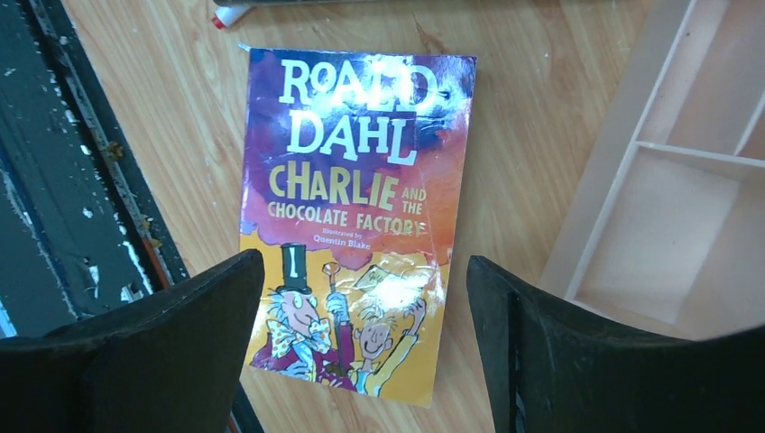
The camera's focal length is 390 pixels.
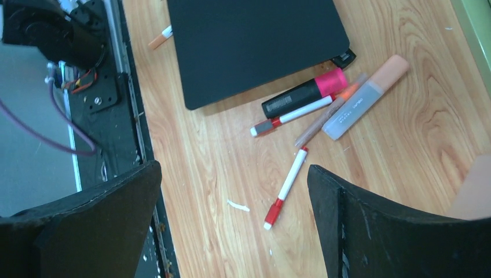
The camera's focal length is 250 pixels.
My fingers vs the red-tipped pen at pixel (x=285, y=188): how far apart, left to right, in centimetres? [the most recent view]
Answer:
right: 5.9 centimetres
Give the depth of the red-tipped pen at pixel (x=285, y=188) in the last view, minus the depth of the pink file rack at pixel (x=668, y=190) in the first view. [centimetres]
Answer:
12.1 centimetres
